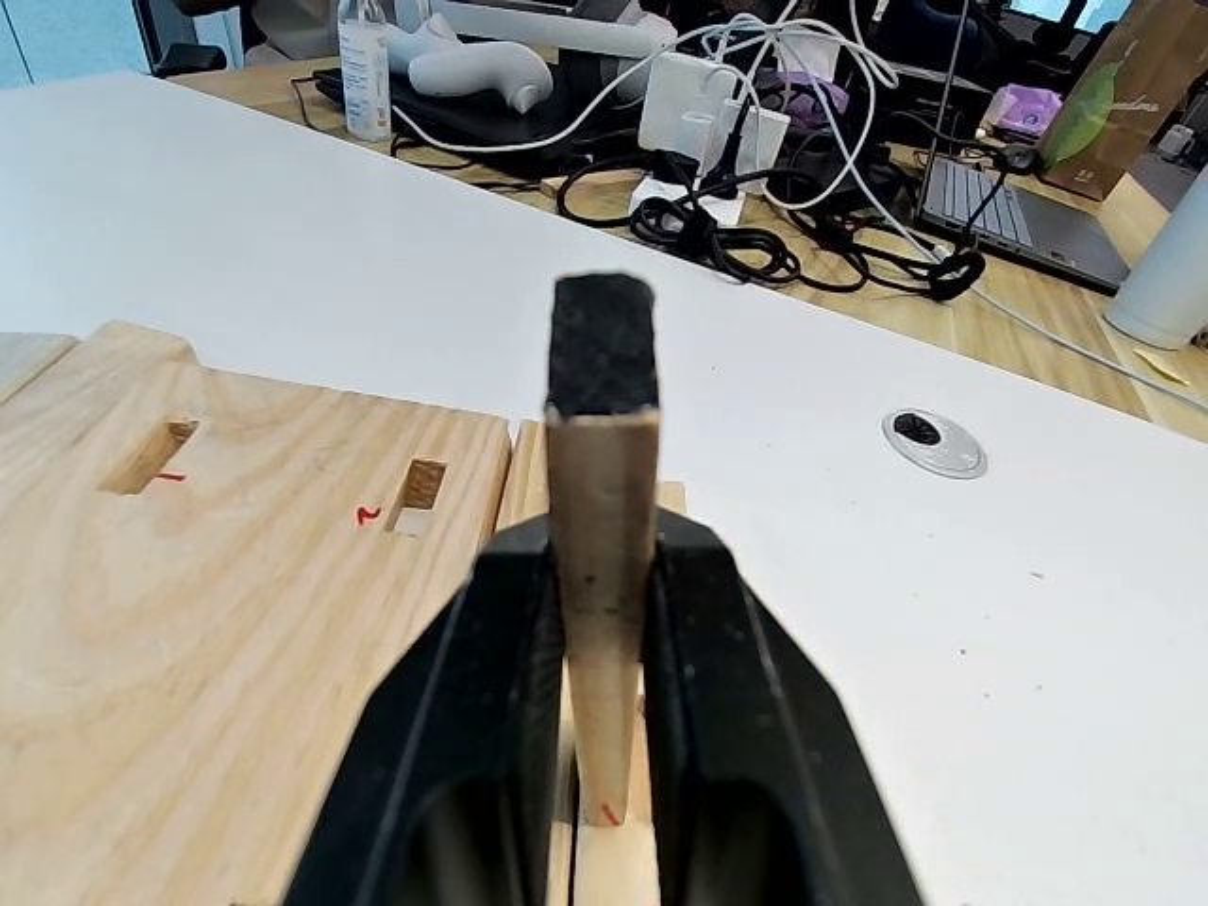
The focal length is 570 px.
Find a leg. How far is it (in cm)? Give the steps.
Pixel: (604, 472)
Edge pixels: (553, 548), (654, 548)
Apparent size = 654 − 553 = 101 px
Physical size ≈ 1.3 cm
Distance = focal length × physical size / apparent size = 570 × 1.3 / 101 = 7.3 cm
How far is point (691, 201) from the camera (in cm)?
45.6
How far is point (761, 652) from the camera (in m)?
0.066
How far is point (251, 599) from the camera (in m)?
0.163
